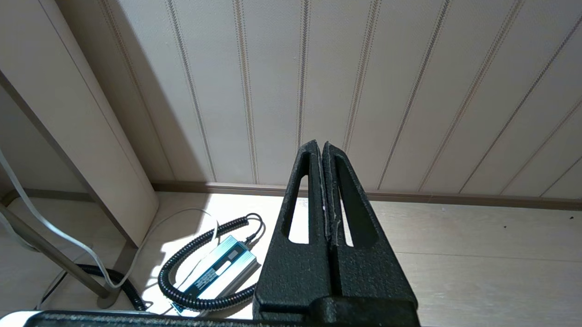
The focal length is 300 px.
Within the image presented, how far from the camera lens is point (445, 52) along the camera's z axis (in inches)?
17.01

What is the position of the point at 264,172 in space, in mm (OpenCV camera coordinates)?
(-59, 21, 663)

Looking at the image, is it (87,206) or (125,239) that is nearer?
(125,239)

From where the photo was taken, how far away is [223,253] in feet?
1.809

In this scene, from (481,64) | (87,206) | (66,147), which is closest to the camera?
(66,147)

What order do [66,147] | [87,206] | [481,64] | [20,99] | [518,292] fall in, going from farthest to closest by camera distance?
[87,206], [518,292], [481,64], [66,147], [20,99]

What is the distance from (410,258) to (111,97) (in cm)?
65.2

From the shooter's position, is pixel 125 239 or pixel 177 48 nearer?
pixel 177 48

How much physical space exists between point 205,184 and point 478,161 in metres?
0.591

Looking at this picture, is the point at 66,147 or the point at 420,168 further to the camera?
the point at 420,168

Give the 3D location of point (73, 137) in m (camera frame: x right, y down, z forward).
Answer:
(-0.305, -0.036, 0.419)

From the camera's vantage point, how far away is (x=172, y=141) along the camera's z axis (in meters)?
0.602

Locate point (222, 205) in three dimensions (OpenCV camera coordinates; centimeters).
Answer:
(-15.2, 9.3, 66.9)

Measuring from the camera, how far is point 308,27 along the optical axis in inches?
16.46

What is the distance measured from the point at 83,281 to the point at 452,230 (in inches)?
27.68

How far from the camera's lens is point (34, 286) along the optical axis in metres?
0.561

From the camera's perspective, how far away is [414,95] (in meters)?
0.493

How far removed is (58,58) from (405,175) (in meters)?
0.631

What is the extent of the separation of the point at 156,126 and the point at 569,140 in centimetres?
78.5

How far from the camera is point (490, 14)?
1.282 ft

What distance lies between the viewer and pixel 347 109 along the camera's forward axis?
20.54 inches

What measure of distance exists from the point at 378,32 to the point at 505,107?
0.270m

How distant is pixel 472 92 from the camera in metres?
0.482
